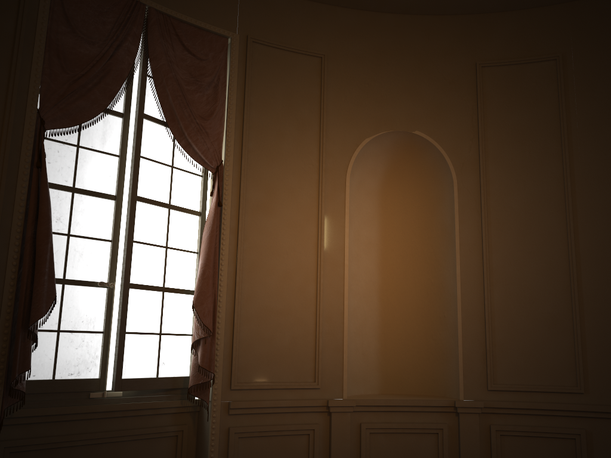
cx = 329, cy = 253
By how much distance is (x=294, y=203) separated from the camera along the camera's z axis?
14.0 feet

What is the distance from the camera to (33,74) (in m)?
3.23

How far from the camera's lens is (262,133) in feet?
14.0

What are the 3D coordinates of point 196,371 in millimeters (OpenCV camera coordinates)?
(-948, 842, 3763)

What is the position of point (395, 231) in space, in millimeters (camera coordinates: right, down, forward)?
(610, -201, 4892)

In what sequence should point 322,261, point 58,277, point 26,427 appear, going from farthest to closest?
1. point 322,261
2. point 58,277
3. point 26,427

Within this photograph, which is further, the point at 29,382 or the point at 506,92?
the point at 506,92

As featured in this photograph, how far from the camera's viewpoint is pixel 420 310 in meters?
4.71

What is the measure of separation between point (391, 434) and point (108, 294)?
2351 mm

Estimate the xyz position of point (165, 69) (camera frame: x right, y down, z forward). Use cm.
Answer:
(-121, -135, 388)

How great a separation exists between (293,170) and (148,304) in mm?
1540

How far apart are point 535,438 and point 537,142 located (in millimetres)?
2395

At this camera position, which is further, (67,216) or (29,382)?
(67,216)

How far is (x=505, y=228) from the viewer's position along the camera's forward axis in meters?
4.39

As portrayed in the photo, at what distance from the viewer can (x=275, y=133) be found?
170 inches

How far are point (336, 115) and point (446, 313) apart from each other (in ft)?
6.33

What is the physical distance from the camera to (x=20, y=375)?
301 cm

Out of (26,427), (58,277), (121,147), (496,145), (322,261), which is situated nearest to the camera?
(26,427)

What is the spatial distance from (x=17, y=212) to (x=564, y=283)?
3.88 metres

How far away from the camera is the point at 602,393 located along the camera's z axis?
399 cm

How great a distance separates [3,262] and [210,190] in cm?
163

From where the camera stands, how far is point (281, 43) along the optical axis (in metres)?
4.46
